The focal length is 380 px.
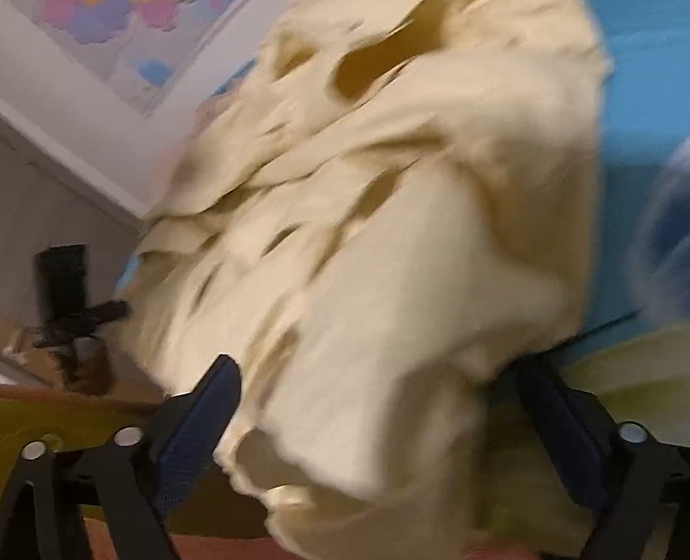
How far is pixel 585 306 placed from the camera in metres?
0.110

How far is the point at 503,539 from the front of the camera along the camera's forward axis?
96mm

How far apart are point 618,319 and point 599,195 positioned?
5.1 cm

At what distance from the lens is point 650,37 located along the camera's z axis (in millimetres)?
117

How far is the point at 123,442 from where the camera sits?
7.1 centimetres

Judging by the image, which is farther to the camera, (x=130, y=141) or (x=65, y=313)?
(x=130, y=141)

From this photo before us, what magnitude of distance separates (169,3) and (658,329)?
79.4 centimetres

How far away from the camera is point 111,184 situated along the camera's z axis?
1.346 m

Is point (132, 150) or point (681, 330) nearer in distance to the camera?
point (681, 330)

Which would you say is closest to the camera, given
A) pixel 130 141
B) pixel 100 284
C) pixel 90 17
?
pixel 90 17

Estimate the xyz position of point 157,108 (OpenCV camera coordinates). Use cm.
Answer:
(-49.4, -43.1, 82.6)

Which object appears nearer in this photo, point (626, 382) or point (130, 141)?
point (626, 382)

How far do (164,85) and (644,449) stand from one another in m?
0.970

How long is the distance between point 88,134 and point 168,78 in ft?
1.939

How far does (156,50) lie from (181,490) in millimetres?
855

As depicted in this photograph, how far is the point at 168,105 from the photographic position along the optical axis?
80.3cm

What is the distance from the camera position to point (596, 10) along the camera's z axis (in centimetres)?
14.8

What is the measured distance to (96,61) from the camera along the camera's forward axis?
27.12 inches

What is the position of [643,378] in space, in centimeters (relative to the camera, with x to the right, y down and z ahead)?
(9.1, 3.2, 8.8)

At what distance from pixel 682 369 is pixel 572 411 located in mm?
48

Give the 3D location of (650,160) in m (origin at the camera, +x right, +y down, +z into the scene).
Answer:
(0.118, -0.045, 0.107)

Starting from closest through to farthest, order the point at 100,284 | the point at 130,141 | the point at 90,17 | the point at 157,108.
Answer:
the point at 90,17
the point at 157,108
the point at 130,141
the point at 100,284

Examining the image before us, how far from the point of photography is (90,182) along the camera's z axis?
4.174 feet
